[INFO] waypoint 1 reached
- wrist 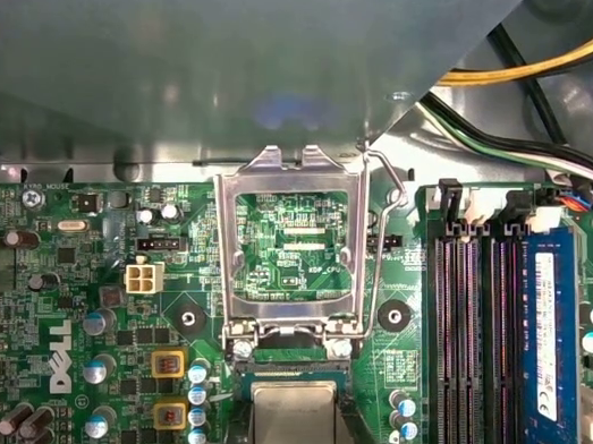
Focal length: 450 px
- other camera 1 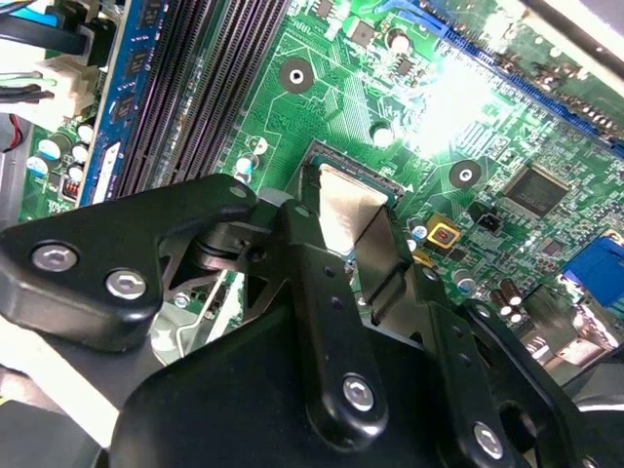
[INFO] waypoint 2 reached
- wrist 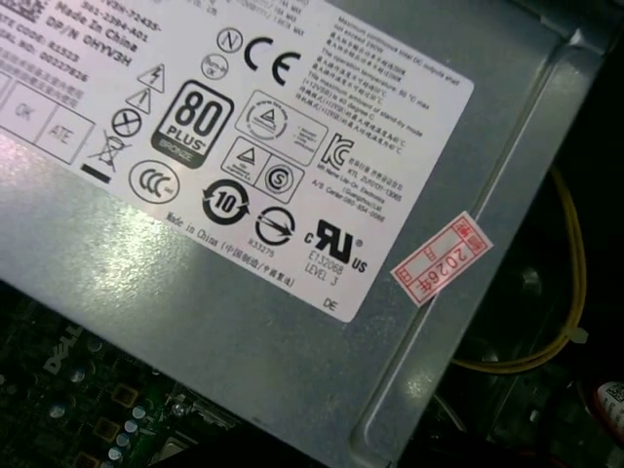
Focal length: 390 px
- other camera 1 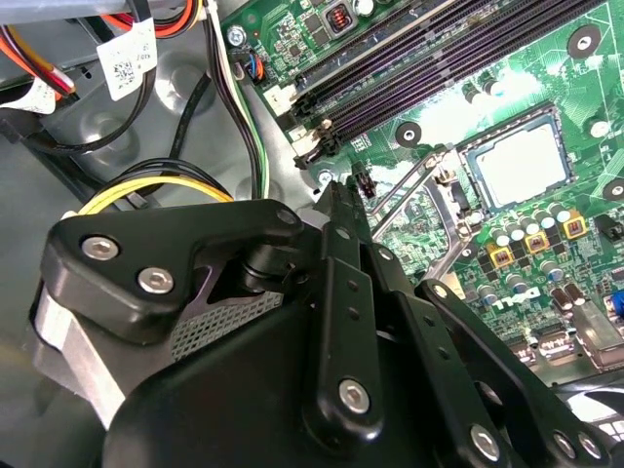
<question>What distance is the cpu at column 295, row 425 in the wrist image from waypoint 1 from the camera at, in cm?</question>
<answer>15.2cm</answer>
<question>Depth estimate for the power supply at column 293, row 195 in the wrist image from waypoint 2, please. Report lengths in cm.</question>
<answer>5.8cm</answer>
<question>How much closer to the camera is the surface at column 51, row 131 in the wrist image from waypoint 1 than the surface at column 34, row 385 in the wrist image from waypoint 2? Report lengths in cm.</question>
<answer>6.7cm</answer>
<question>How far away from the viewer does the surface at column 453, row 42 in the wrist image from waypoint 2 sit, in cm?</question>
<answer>6.1cm</answer>
